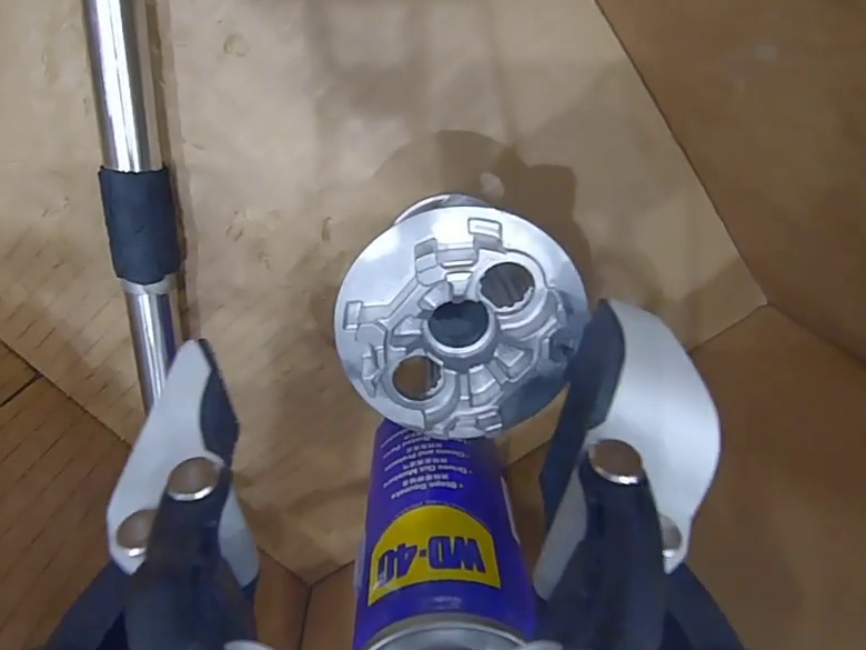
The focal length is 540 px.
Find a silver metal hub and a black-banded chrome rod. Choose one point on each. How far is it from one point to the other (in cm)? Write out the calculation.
Silver metal hub: at (461, 316), depth ≈ 12.5 cm
Black-banded chrome rod: at (140, 213), depth ≈ 15.4 cm
Offset in the image plane ≈ 9.4 cm
Depth offset = 15.4 - 12.5 = 2.9 cm
Total distance = √(offset in the image plane² + depth offset²) = √(9.4² + 2.9²) = 9.8 cm
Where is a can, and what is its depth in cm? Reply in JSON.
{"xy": [441, 577], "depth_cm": 12.8}
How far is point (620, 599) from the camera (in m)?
0.066
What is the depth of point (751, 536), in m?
0.134
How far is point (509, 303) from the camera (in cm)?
12.3
